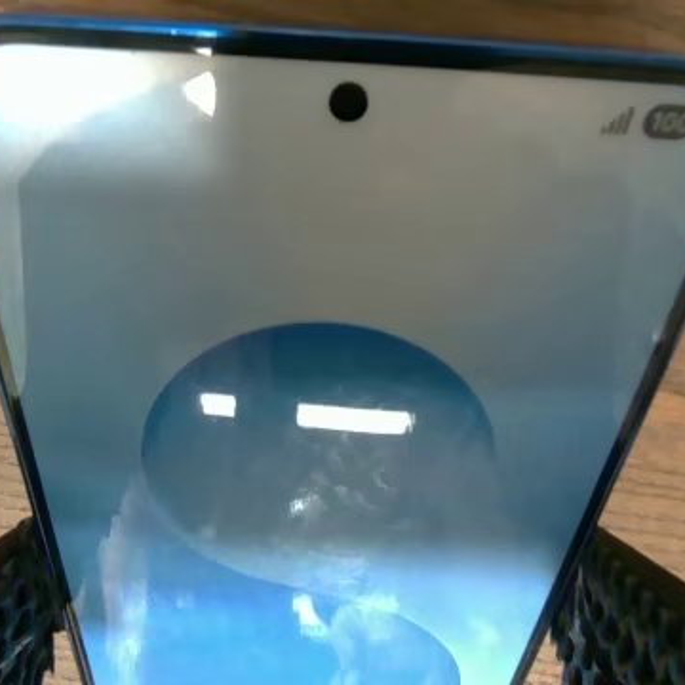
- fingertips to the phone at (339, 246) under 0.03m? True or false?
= false
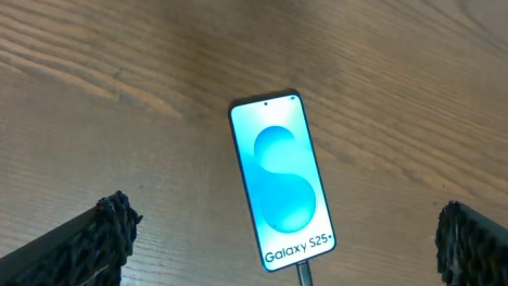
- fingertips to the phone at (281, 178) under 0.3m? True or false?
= true
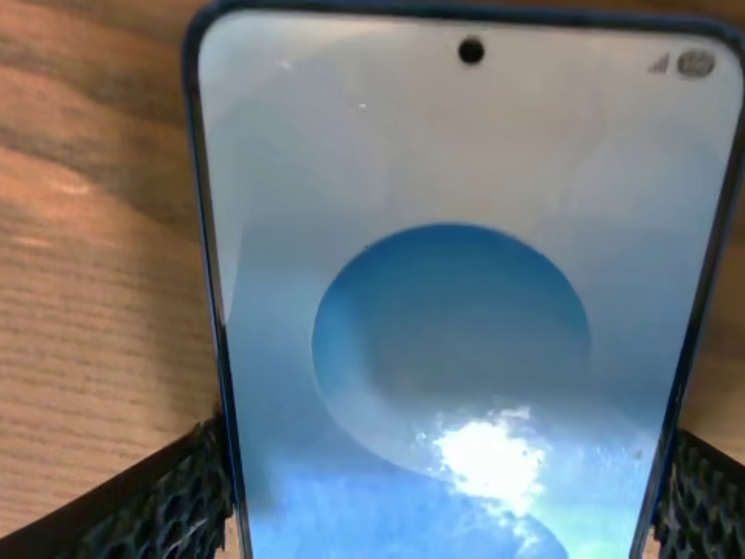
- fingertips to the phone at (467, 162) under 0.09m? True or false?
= true
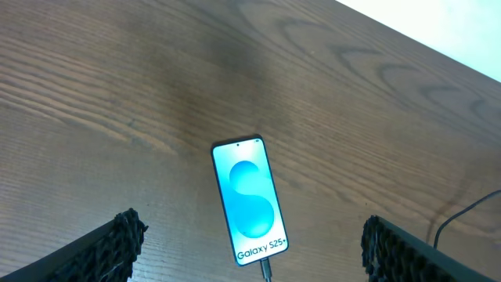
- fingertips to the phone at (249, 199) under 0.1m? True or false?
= false
